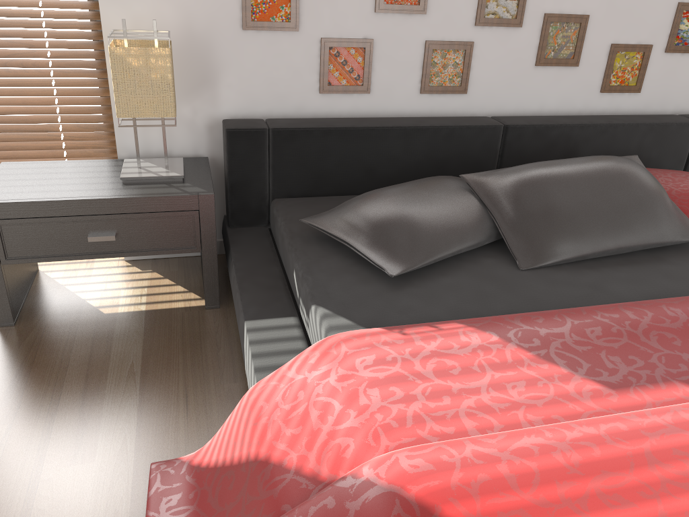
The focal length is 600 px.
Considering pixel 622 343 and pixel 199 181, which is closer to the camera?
pixel 622 343

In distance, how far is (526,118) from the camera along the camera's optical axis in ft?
7.91

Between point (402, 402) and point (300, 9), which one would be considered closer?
point (402, 402)

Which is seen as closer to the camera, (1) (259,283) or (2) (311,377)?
(2) (311,377)

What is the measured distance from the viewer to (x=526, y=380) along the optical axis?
125 centimetres

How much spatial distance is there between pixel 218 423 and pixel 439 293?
68 centimetres

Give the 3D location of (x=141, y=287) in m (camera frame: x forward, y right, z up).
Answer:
(2.18, -0.74, -0.11)

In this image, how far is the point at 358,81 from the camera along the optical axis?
230 cm

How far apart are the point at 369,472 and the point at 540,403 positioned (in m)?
0.40

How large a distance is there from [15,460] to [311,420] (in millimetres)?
771

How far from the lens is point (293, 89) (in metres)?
2.25

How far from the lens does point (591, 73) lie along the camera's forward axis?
2529 mm

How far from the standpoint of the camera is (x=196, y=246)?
1.96 meters

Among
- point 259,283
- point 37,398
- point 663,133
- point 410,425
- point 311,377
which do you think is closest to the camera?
point 410,425

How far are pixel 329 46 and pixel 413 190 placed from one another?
2.29 ft

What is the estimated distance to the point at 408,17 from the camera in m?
2.23

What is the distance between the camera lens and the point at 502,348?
134 centimetres

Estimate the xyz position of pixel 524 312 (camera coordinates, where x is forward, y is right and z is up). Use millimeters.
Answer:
(1554, 469, -141)

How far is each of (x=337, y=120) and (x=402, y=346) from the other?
1144 millimetres

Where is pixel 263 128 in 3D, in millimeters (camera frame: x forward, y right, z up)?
(2100, -285, 458)

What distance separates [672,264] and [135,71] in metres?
1.76

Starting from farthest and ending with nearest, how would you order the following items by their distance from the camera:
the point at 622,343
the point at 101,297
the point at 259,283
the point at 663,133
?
the point at 663,133, the point at 101,297, the point at 259,283, the point at 622,343

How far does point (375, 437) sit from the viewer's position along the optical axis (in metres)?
1.09
